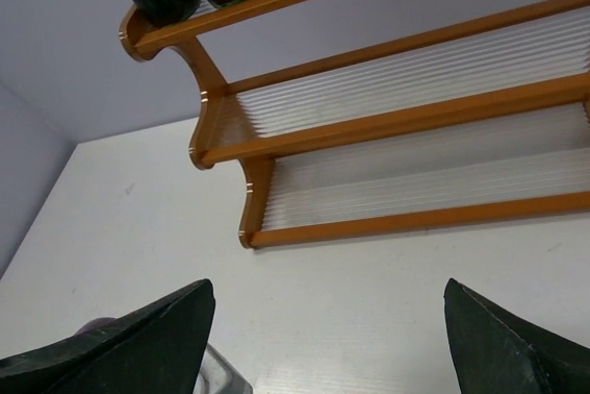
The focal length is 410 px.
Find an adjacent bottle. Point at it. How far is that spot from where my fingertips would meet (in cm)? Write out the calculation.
Where the fingertips would meet: at (327, 290), depth ~ 14.9 cm
Adjacent bottle: at (164, 7), depth ~ 40.5 cm
Ahead = object depth - fingertip depth = 40.5 - 14.9 = 25.6 cm
Right of the fingertips ~ -17.2 cm
Down from the fingertips ~ -25.0 cm
Straight-line distance = sqrt(ahead**2 + right**2 + down**2) = sqrt(25.6**2 + (-17.2)**2 + (-25.0)**2) = 39.7 cm
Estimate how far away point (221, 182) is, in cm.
71.6
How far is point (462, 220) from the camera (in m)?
0.50
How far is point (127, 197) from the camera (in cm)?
79.1
